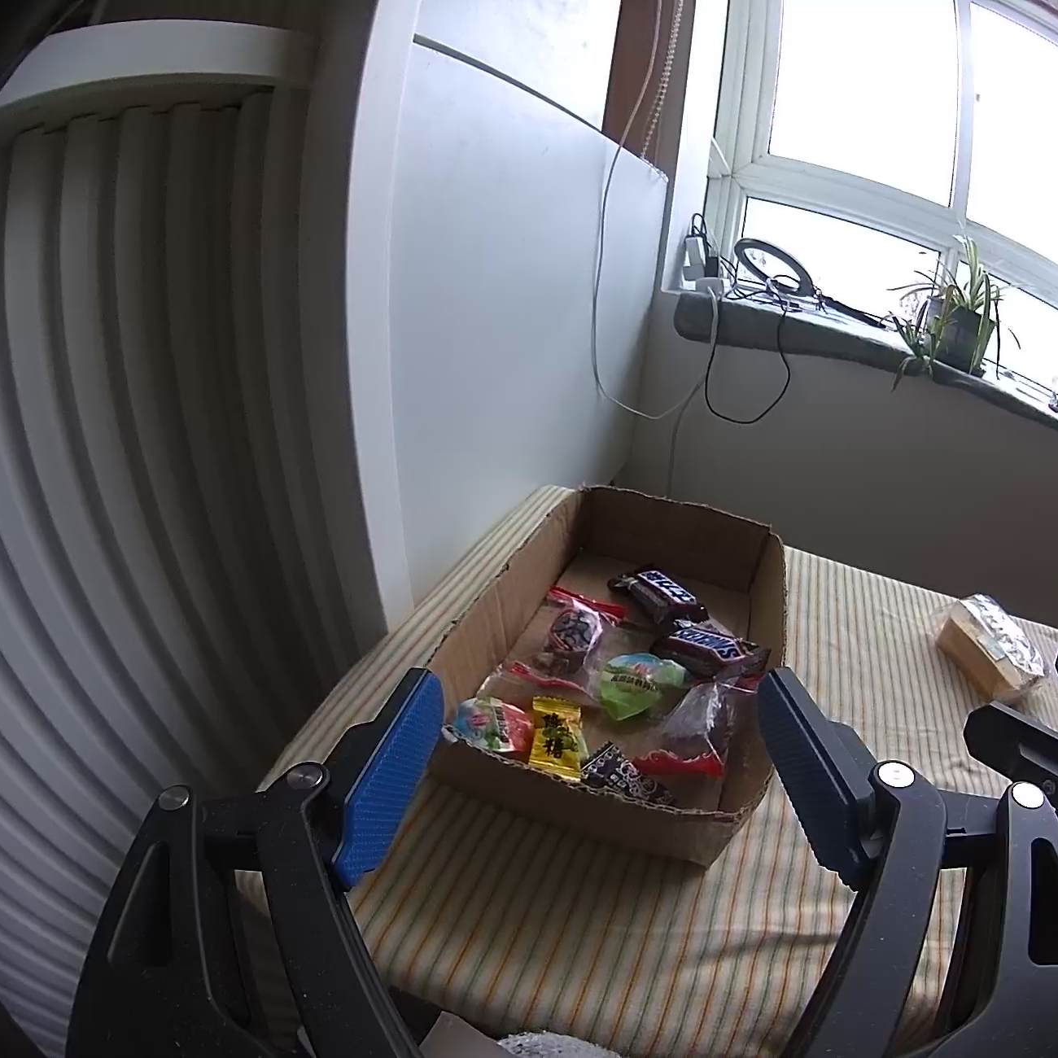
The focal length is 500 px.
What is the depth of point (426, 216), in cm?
24.2
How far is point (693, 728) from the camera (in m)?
0.232
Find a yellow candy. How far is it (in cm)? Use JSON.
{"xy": [557, 733], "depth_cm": 24.9}
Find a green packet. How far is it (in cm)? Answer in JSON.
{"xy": [639, 684], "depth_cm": 28.4}
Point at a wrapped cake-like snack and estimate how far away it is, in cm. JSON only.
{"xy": [993, 652], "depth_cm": 31.7}
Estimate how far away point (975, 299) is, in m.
0.601
